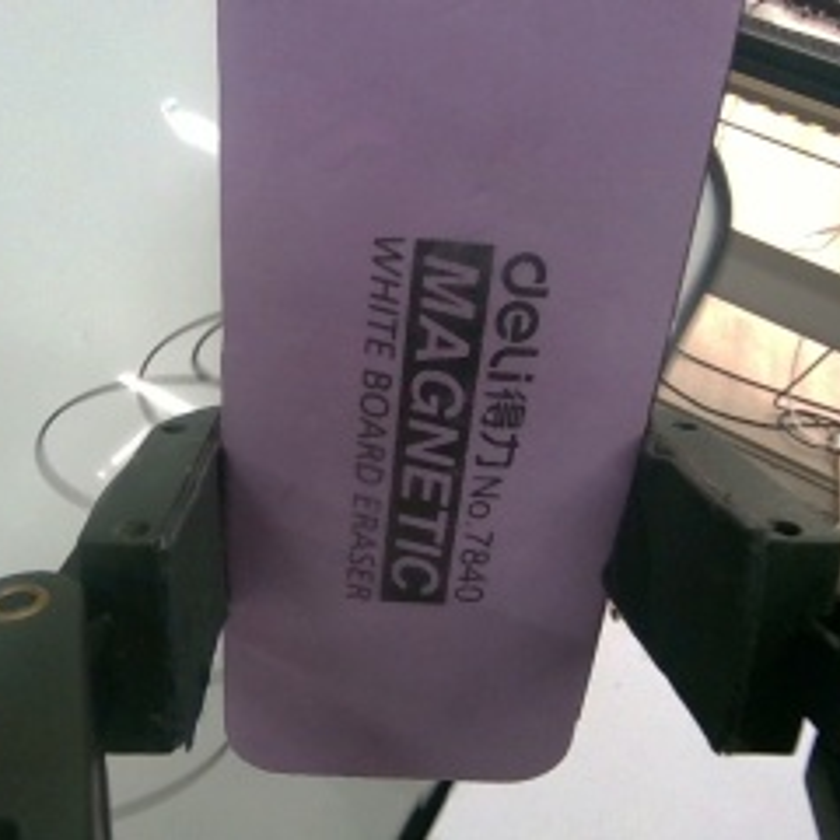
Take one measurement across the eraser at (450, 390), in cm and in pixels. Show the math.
Real size: about 4.8 cm
Opposite edges: (225, 390), (652, 390)
Size in pixels = 652 - 225 = 427 px
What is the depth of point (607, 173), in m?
0.08
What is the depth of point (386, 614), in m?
0.09
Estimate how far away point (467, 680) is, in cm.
9.7
